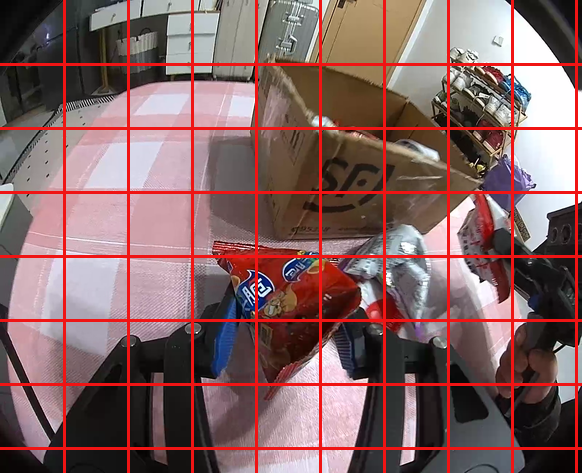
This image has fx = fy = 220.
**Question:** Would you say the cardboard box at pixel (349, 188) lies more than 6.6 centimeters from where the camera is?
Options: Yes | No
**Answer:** Yes

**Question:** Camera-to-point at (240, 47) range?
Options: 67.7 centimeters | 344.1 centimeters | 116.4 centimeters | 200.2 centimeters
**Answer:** 116.4 centimeters

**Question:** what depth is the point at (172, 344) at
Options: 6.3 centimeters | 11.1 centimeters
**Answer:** 6.3 centimeters

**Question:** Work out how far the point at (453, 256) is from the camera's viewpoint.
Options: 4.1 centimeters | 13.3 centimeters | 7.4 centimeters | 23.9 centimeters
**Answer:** 23.9 centimeters

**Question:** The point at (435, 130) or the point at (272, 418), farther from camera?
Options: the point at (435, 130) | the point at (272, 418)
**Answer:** the point at (435, 130)

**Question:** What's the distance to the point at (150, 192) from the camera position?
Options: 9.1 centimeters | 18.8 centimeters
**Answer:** 18.8 centimeters

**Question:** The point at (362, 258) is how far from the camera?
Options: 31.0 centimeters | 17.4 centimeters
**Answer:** 17.4 centimeters

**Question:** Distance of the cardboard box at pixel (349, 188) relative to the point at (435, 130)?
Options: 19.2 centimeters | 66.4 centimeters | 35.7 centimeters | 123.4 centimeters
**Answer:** 19.2 centimeters

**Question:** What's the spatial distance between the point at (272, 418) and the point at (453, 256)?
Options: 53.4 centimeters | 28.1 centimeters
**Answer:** 28.1 centimeters

